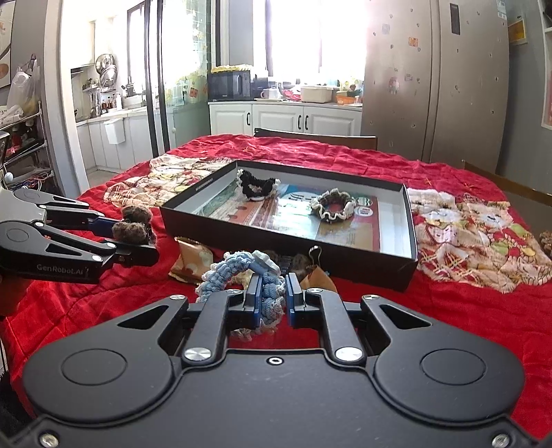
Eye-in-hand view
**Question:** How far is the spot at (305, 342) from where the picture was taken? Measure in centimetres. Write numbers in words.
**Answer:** Twenty centimetres

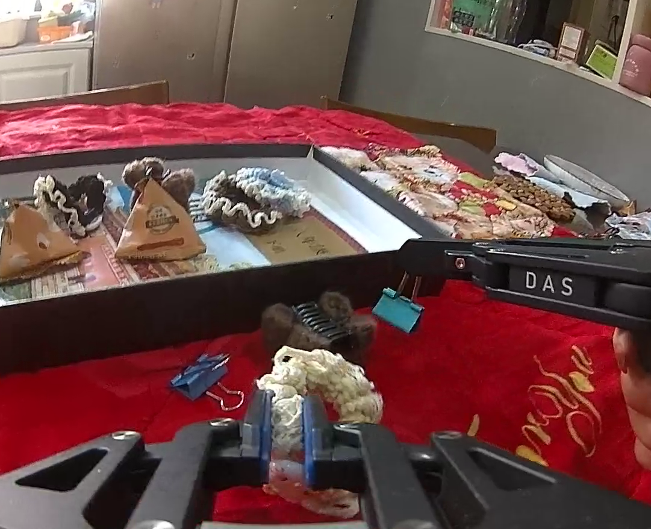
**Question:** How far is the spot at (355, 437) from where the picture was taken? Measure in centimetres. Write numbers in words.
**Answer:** Ten centimetres

